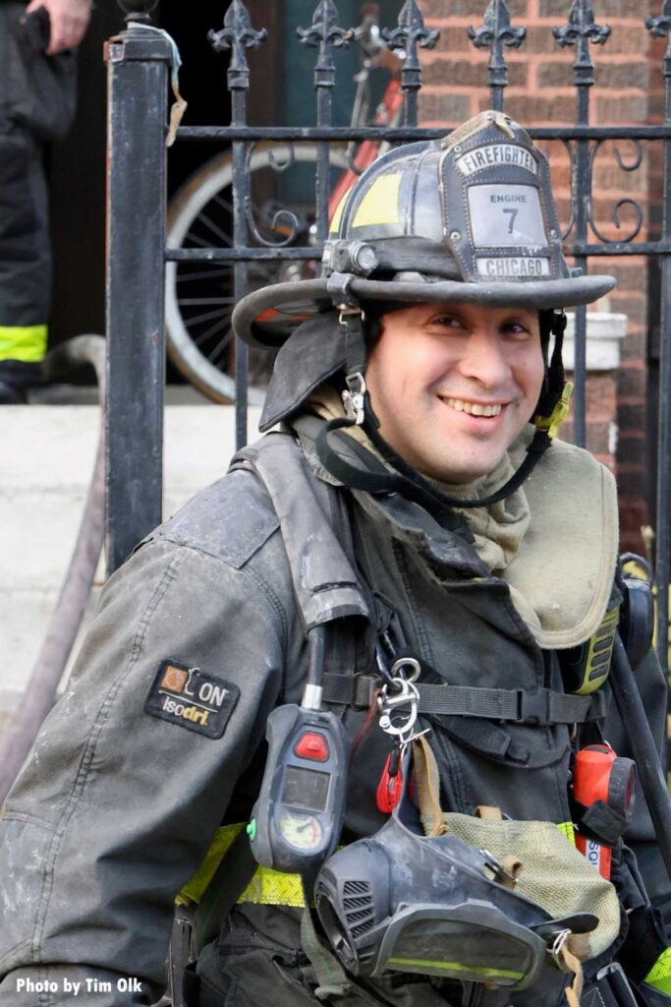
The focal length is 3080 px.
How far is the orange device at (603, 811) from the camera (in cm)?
471.5
